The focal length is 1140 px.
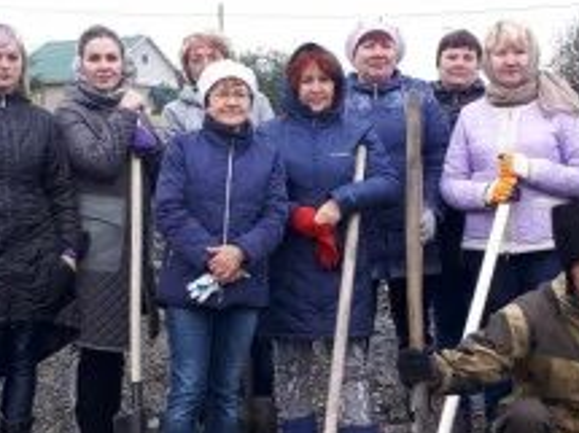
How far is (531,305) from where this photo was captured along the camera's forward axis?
166 inches

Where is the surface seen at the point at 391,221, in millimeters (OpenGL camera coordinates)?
(469, -25, -5226)

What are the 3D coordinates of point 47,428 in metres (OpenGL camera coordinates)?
(-1.30, -1.14, -6.16)

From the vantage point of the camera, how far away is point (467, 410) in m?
5.79

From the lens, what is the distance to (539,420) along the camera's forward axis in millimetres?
4039

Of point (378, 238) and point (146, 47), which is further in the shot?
point (146, 47)

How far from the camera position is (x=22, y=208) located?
480 centimetres

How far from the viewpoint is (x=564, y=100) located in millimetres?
4927

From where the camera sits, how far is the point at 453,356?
13.5ft

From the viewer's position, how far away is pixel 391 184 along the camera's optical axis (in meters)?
4.80

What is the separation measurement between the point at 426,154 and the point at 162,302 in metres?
1.39

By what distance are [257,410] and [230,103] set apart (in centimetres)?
169

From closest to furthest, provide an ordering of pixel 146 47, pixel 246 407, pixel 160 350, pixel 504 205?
pixel 504 205 < pixel 246 407 < pixel 160 350 < pixel 146 47

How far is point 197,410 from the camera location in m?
4.66

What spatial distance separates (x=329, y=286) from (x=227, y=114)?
33.2 inches

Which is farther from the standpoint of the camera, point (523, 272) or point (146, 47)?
point (146, 47)

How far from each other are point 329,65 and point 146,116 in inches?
41.3

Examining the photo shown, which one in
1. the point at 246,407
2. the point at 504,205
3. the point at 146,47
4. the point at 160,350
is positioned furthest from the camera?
the point at 146,47

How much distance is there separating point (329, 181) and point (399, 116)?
0.56m

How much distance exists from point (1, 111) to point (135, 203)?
71cm

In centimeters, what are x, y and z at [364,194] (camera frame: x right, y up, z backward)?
(31, 9, -471)

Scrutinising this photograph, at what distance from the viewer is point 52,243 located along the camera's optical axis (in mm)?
4899

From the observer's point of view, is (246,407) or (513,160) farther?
(246,407)
